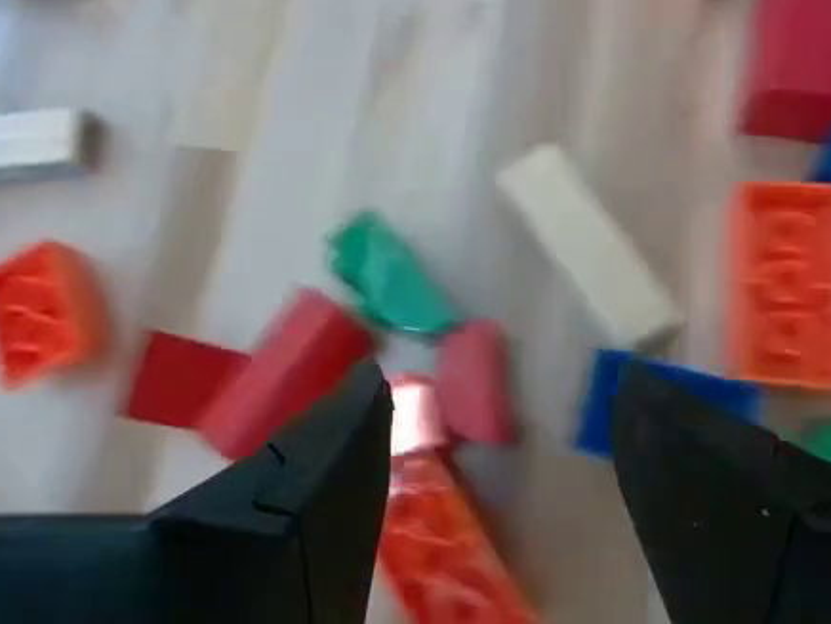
Operator: Sliding the small red plastic block @ (313, 344) straight sideways in the image until it meets the orange block @ (791, 336), which direction would it travel: left or right?
Robot: right
Operator: With only rightward moves allowed in the camera's view, which of the orange block @ (791, 336) or the small red plastic block @ (313, 344) should be moved to close the gap between them?
Robot: the small red plastic block
